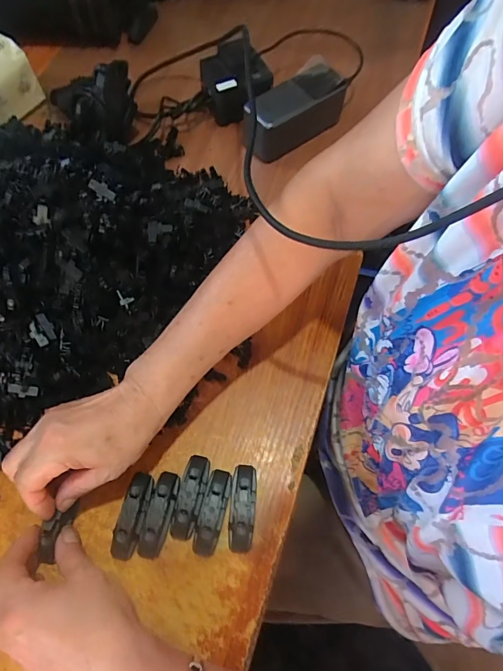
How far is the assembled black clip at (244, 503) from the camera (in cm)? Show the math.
Edges: (245, 465), (239, 553)
Real span ~ 7.9 cm
Apparent span = sqrt((245 - 239)**2 + (553 - 465)**2) = 88 px
Focal length ~ 410 px
Depth = focal length * real span / apparent span = 410 * 7.9 / 88 = 36.8 cm
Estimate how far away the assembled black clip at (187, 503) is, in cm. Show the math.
Edges: (200, 456), (177, 539)
Real span ~ 7.8 cm
Apparent span = sqrt((200 - 177)**2 + (539 - 456)**2) = 86 px
Depth = focal length * real span / apparent span = 410 * 7.8 / 86 = 37.2 cm
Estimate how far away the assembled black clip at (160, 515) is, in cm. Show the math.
Edges: (172, 473), (145, 558)
Real span ~ 8.0 cm
Apparent span = sqrt((172 - 145)**2 + (558 - 473)**2) = 89 px
Depth = focal length * real span / apparent span = 410 * 8.0 / 89 = 36.9 cm
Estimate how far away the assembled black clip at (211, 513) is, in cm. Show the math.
Edges: (223, 470), (201, 556)
Real span ~ 7.9 cm
Apparent span = sqrt((223 - 201)**2 + (556 - 470)**2) = 89 px
Depth = focal length * real span / apparent span = 410 * 7.9 / 89 = 36.4 cm
